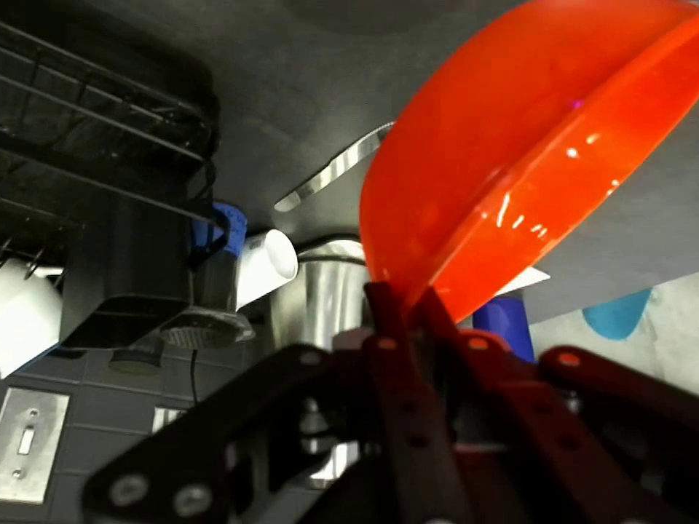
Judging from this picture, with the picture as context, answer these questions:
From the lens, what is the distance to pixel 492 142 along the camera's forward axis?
150 millimetres

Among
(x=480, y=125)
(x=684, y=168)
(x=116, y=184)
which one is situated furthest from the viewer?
(x=684, y=168)

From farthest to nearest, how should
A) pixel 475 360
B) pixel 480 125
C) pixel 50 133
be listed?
pixel 50 133
pixel 480 125
pixel 475 360

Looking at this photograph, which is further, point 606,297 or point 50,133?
point 606,297

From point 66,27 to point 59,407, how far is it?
1.416 feet

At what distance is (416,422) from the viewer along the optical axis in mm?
93

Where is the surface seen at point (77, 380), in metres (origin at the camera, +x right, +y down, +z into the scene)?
(-0.311, 0.137, 0.588)

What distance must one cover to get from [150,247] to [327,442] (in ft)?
0.790

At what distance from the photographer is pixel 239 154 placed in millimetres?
430

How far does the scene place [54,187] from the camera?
0.415 m

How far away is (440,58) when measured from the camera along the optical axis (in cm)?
34.8

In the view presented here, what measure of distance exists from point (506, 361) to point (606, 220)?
1.493 ft

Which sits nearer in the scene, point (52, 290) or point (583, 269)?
point (52, 290)

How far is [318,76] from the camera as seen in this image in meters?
0.359

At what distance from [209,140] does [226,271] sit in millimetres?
145

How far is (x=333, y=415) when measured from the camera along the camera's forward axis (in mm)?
120

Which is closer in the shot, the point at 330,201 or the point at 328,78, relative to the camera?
the point at 328,78

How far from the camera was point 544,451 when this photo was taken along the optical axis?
0.087 m

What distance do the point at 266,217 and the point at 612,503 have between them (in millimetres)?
462

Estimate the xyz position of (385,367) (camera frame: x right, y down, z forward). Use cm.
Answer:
(0.8, 2.3, 11.6)

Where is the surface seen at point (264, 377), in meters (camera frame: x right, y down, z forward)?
(-0.018, 0.024, 0.110)

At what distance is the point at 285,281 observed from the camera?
0.527 meters

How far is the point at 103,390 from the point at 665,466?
612mm
